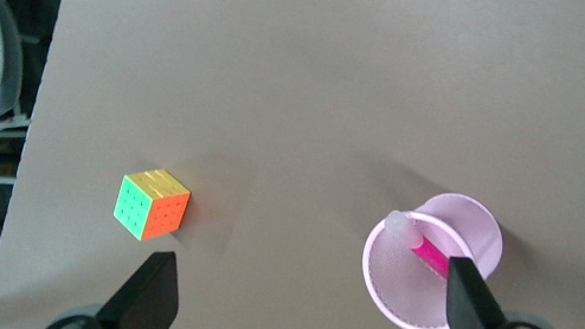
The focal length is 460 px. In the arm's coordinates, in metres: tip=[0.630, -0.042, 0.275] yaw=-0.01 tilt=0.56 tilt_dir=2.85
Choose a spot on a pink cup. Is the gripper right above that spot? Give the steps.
Pink cup: pixel (461, 217)
Going straight down, the gripper lands at: (493, 192)
Gap right in the image ≈ -0.016 m
Gap up in the image ≈ -0.014 m
Image right, in the arm's axes = (cos(yaw), sin(yaw)) = (cos(-0.01), sin(-0.01)) = (1.000, -0.010)
Image up, in the arm's axes = (-sin(yaw), cos(yaw)) = (0.010, 1.000)
Move = gap right · image right + gap up · image up = -0.016 · (1.000, -0.010) + (-0.014) · (0.010, 1.000) = (-0.016, -0.014) m
Target = tip + move = (0.630, -0.042) + (-0.016, -0.014) = (0.614, -0.056) m
Distance to move = √((-0.016)² + (-0.014)²) = 0.021 m
Lined up (within 0.02 m)? 0.021 ≥ 0.02, so no
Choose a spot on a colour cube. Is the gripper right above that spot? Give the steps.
Colour cube: pixel (152, 204)
Going straight down, the gripper lands at: (493, 192)
Gap right in the image ≈ -0.384 m
Gap up in the image ≈ -0.023 m
Image right, in the arm's axes = (cos(yaw), sin(yaw)) = (cos(-0.01), sin(-0.01)) = (1.000, -0.010)
Image up, in the arm's axes = (-sin(yaw), cos(yaw)) = (0.010, 1.000)
Move = gap right · image right + gap up · image up = -0.384 · (1.000, -0.010) + (-0.023) · (0.010, 1.000) = (-0.384, -0.019) m
Target = tip + move = (0.630, -0.042) + (-0.384, -0.019) = (0.246, -0.061) m
Distance to move = √((-0.384)² + (-0.019)²) = 0.384 m
Lined up (within 0.02 m)? 0.384 ≥ 0.02, so no
